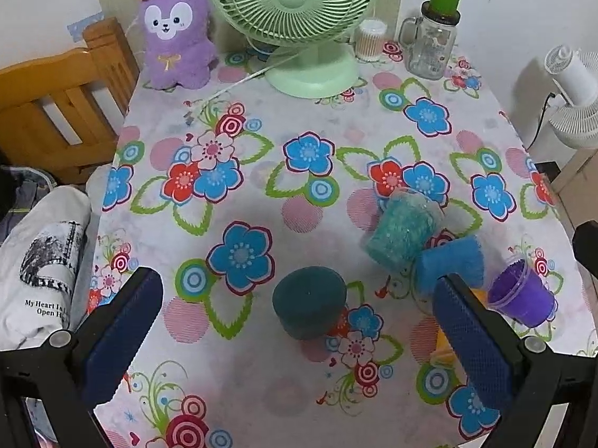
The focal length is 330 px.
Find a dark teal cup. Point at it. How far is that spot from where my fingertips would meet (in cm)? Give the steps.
Where the fingertips would meet: pixel (293, 261), depth: about 13.1 cm
Dark teal cup: pixel (309, 301), depth: about 25.8 cm
Ahead = object depth - fingertip depth = 25.8 - 13.1 = 12.7 cm
Right of the fingertips: about 1.3 cm
Down from the fingertips: about 7.0 cm
Distance = sqrt(ahead^2 + right^2 + down^2) = sqrt(12.7^2 + 1.3^2 + 7.0^2) = 14.6 cm
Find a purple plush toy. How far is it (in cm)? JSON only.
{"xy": [176, 36], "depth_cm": 49.5}
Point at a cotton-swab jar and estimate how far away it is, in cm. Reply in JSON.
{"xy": [370, 39], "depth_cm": 56.8}
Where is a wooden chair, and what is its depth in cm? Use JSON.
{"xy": [44, 110], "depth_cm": 64.8}
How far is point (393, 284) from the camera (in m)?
0.37
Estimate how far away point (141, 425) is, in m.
0.27
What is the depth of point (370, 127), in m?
0.51
